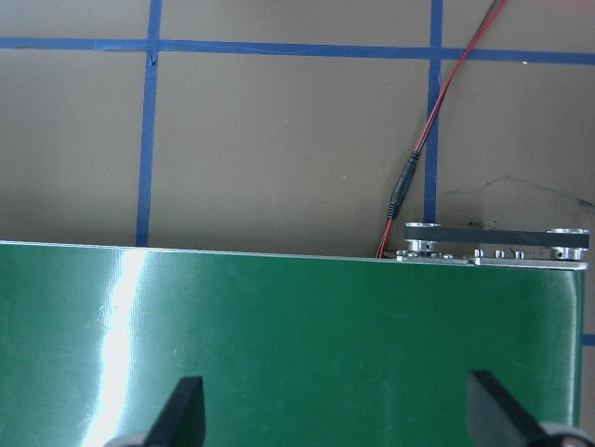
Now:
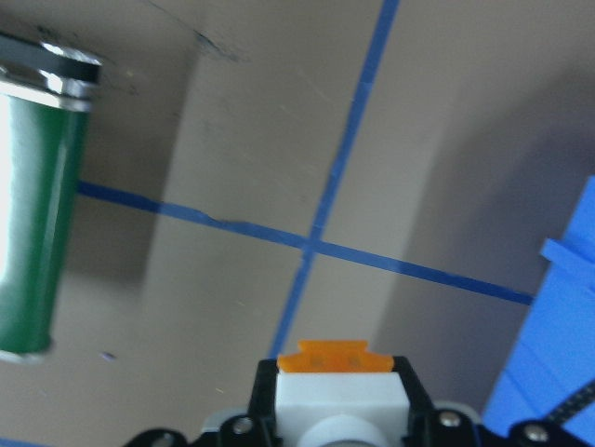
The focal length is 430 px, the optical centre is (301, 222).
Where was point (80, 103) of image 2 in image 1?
[585, 264]
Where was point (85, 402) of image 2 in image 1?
out of view
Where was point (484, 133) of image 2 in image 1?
out of view
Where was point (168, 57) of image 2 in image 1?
[562, 221]
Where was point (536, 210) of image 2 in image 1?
out of view
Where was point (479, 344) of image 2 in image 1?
out of view
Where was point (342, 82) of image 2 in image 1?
out of view
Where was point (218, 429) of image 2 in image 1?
on the gripper
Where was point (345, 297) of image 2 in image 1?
out of view
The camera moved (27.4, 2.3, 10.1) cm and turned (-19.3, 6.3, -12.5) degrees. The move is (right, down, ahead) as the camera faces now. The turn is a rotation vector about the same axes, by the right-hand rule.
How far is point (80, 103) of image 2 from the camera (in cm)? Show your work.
Same point in image 1: (585, 264)
Lens distortion: small
Corrected for the turn = (585, 264) rotated by (19.3, -6.3, 12.5) degrees = (523, 173)
Parallax in x = 523 - 80 = 443 px
Pixels from centre = 523 - 301 = 222 px
Depth = (focal length * move right - pixels from centre * move ahead) / parallax = (430 * 27.4 - 222 * 10.1) / 443 = (11782 - 2242.2) / 443 = 9539.8 / 443 = 21.5 cm
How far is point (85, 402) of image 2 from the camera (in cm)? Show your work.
Same point in image 1: out of view, so can't triangulate
Depth by eye ≈ 35.1 cm
